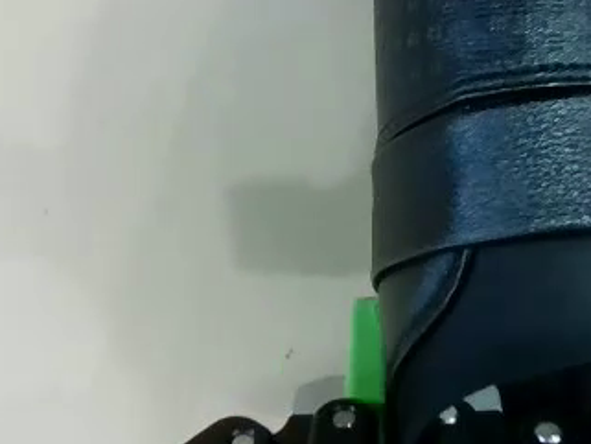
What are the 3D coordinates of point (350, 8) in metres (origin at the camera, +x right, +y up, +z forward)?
(0.013, 0.054, 0.163)

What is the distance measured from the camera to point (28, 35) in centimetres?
17.3

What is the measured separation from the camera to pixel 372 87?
172 mm

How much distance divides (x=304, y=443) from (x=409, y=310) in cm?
2.7

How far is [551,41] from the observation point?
0.094m

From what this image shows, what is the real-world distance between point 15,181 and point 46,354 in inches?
2.61

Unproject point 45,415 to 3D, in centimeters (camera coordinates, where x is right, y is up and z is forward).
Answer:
(-9.7, -7.5, 24.0)

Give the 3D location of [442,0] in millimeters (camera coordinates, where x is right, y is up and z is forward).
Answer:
(24, 36, 104)

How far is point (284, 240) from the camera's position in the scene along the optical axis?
0.195 m

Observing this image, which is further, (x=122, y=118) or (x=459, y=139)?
(x=122, y=118)

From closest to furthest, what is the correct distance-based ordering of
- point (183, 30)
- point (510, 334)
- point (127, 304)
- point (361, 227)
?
point (510, 334) → point (183, 30) → point (361, 227) → point (127, 304)

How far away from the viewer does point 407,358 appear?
0.101 metres

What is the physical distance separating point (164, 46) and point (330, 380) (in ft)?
0.387

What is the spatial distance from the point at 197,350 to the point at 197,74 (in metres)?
0.092

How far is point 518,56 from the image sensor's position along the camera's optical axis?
3.79 inches

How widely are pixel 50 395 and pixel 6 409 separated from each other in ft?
0.085

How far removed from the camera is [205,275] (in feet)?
0.667

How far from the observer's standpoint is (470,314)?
3.68 inches

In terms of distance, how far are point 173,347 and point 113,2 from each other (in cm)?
11.1

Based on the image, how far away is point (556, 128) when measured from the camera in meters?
0.093

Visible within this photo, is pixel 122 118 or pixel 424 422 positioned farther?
pixel 122 118

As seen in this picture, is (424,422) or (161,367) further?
(161,367)

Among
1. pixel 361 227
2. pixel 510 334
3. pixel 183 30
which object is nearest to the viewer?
pixel 510 334
